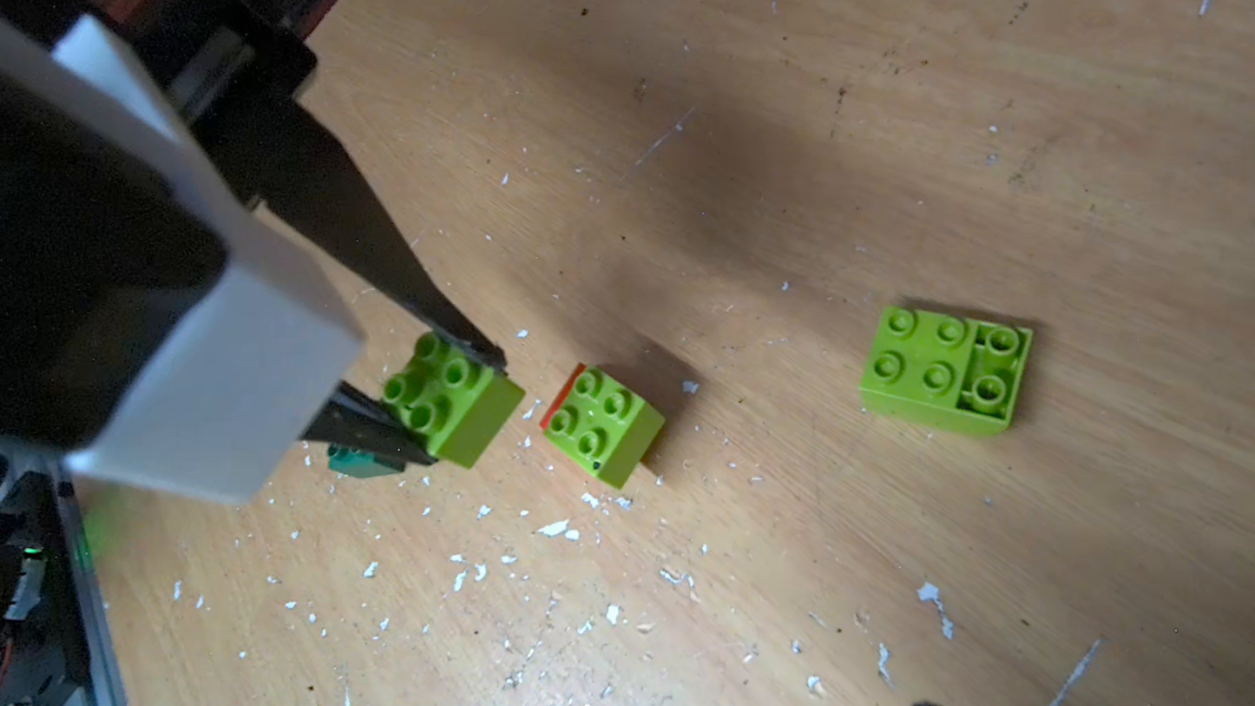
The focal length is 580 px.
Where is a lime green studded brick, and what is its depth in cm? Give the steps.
Location: (452, 399)
Endpoints: (404, 369), (495, 434)
Span in the image = sqrt((495 - 404)^2 + (434 - 369)^2) = 112 px
True span: about 3.4 cm
Depth = focal length * true span / span in the image = 580 * 3.4 / 112 = 17.6 cm
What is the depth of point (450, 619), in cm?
25.8
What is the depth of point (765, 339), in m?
0.24
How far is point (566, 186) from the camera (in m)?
0.33
